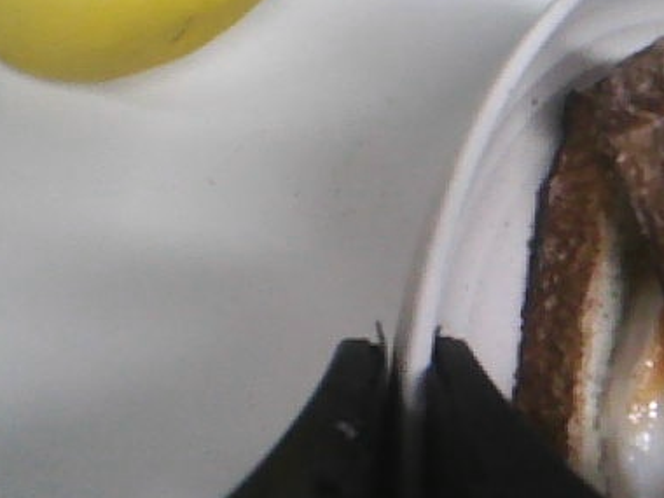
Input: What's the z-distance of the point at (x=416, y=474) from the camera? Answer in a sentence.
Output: The picture puts the point at (x=416, y=474) at a depth of 4.2 inches.
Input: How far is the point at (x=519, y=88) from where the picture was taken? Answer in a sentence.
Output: The point at (x=519, y=88) lies at roughly 5.5 inches from the camera.
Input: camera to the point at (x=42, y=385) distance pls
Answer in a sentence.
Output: The distance from the camera to the point at (x=42, y=385) is 7.4 inches.
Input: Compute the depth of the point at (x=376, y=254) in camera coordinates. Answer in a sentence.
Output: The picture puts the point at (x=376, y=254) at a depth of 9.2 inches.
